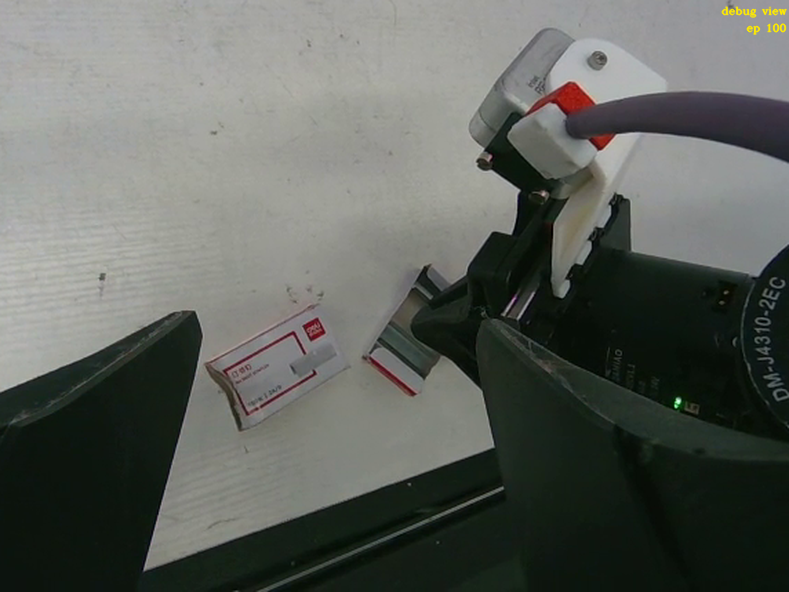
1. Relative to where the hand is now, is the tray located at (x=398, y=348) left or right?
Easy: right.
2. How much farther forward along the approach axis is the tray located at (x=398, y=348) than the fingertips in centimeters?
8.3cm more.
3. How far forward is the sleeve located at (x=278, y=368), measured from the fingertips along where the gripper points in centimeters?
The sleeve located at (x=278, y=368): 5.6cm.
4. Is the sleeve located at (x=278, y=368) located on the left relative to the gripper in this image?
Yes
